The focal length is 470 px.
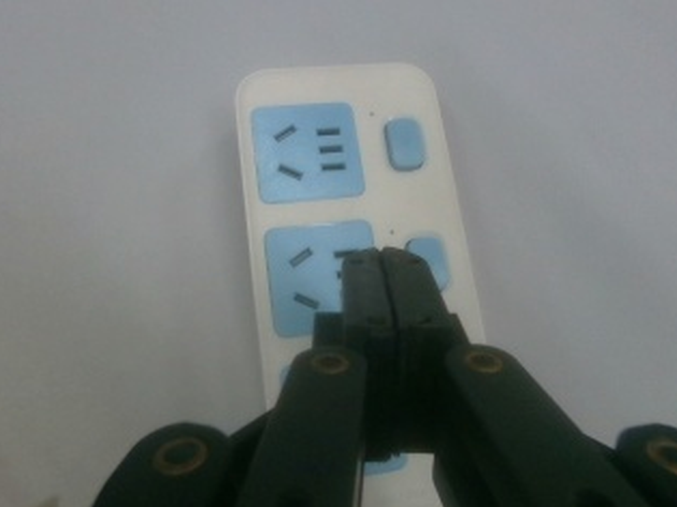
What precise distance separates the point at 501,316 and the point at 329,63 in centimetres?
12.6

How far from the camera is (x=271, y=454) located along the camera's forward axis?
0.181ft

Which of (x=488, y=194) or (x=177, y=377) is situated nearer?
(x=177, y=377)

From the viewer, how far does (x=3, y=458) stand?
15.1 cm

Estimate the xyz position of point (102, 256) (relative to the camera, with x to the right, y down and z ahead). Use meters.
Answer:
(-0.086, 0.001, 0.169)

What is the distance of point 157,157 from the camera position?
0.180 metres

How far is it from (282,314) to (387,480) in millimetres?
58

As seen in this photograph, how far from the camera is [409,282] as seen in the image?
0.095 m

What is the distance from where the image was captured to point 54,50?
0.184 m

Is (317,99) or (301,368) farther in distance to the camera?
(317,99)

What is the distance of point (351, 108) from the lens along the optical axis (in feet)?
0.533

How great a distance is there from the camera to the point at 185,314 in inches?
6.62

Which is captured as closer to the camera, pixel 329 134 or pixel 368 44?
pixel 329 134

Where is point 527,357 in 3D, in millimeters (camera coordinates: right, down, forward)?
(73, 40, 180)

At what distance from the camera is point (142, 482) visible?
5.4 cm

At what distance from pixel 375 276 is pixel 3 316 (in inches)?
5.45

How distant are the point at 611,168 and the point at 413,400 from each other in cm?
17.4
